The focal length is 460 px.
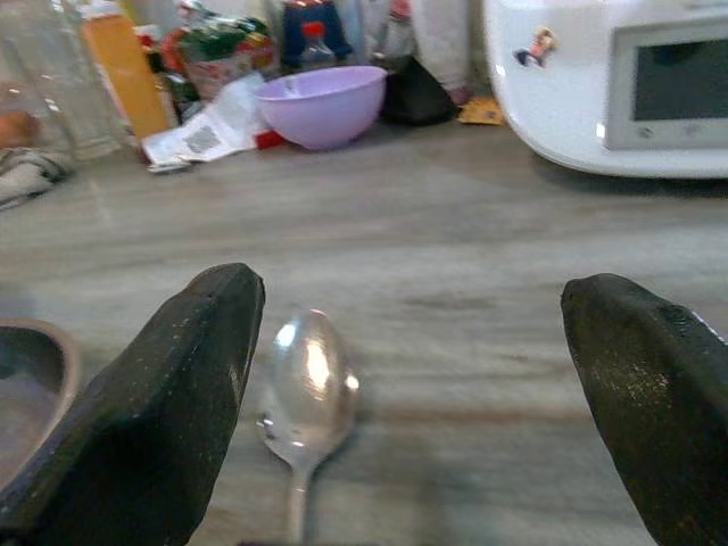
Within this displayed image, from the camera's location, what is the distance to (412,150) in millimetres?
449

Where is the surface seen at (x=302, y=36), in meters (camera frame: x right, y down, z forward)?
(-0.077, -0.279, 0.566)

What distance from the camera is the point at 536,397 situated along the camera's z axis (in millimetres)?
179

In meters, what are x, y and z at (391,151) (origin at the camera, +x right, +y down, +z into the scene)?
(0.026, -0.111, 0.455)

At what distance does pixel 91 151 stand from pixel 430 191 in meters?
0.50

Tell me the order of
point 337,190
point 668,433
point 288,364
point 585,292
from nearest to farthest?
1. point 668,433
2. point 585,292
3. point 288,364
4. point 337,190

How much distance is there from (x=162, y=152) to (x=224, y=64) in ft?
0.41

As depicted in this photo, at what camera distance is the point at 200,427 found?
0.228 feet

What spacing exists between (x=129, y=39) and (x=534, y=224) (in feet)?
1.56

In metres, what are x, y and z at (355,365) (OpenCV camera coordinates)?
(-0.004, 0.045, 0.209)

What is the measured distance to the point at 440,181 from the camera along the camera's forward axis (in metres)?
0.38

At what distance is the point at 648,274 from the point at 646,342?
0.611 feet

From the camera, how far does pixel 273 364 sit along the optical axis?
0.19 meters

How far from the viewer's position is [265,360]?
8.63 inches

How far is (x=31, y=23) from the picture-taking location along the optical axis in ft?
1.95

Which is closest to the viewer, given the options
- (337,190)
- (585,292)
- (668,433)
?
(668,433)

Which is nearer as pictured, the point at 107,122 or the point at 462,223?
the point at 462,223

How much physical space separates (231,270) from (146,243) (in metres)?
0.30

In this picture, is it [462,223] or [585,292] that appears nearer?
[585,292]

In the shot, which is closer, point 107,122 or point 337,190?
point 337,190

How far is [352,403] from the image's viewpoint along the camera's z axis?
190 millimetres

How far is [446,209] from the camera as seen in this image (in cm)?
33.0

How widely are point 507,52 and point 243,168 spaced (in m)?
0.28
